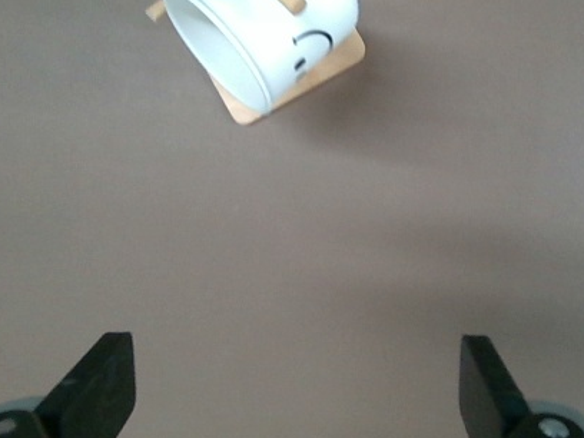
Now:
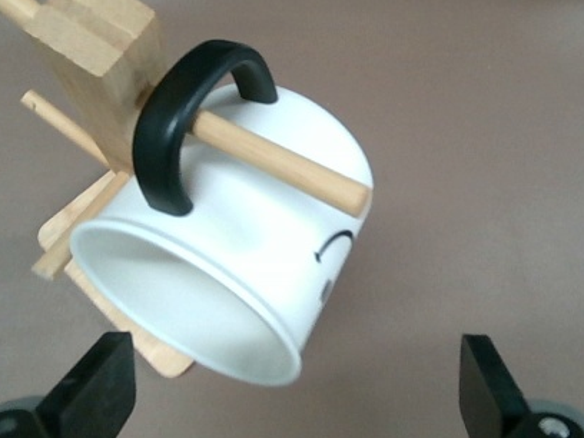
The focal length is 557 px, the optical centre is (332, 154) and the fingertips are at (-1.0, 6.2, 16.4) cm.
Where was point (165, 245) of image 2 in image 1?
[203, 10]
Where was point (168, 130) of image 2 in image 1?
out of view
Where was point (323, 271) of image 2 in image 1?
[298, 51]
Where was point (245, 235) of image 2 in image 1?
[249, 14]
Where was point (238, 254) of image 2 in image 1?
[243, 25]
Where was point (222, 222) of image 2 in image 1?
[238, 4]
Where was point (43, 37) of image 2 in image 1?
out of view
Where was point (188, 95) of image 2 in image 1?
out of view
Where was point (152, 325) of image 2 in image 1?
[218, 75]
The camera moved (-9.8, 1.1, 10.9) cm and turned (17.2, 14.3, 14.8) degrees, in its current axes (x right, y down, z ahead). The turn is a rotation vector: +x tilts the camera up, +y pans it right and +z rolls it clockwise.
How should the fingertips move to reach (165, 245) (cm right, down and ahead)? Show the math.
Match in image 1: (203, 10)
Lens distortion: small
Without the rotation = (203, 10) rotated by (-17.2, -14.3, -14.8) degrees = (36, 233)
Shift in x = 36 - 165 = -129 px
Pixels from centre = 36 - 332 = -296 px
Depth = (focal length * move right - pixels from centre * move ahead) / shift = (557 * (-9.8) - (-296) * 10.9) / (-129) = (-5458.6 - (-3226.4)) / (-129) = -2232.2 / (-129) = 17.3 cm
Right of the camera = (x - centre x) * depth / focal length = (165 - 332) * 17.3 / 557 = -5.2 cm
Down from the camera = (y - centre y) * depth / focal length = (245 - 154) * 17.3 / 557 = 2.8 cm
From the fingertips = (right, down, depth) - fingertips = (-5.2, 2.8, 17.3) - (-1.0, 6.2, 16.4) = (-4.2, -3.4, 0.9) cm
Would closing now pinch that exact spot? no
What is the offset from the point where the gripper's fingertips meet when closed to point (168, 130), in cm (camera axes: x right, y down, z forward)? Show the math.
Match in image 1: out of view, so can't triangulate
Depth ≈ 16.0 cm
Right of the camera = (x - centre x) * depth / focal length = (168 - 332) * 16.0 / 557 = -4.7 cm
Down from the camera = (y - centre y) * depth / focal length = (130 - 154) * 16.0 / 557 = -0.7 cm
From the fingertips = (right, down, depth) - fingertips = (-4.7, -0.7, 16.0) - (-1.0, 6.2, 16.4) = (-3.7, -6.9, -0.4) cm
Would closing now pinch that exact spot? no
